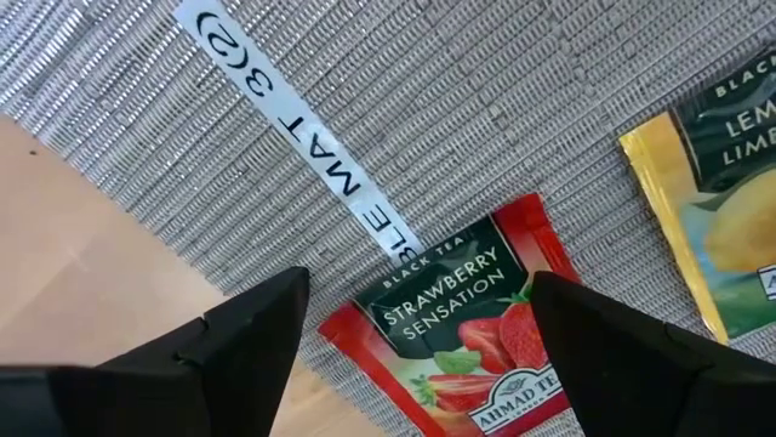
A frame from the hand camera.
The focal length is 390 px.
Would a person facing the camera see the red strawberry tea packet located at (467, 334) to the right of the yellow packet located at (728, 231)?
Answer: yes
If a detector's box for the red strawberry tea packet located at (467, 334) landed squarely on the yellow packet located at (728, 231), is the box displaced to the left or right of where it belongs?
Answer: right
